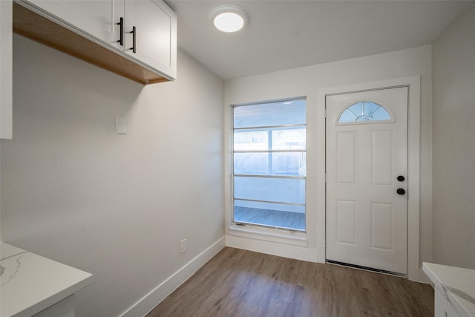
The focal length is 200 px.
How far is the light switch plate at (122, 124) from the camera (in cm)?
151.0
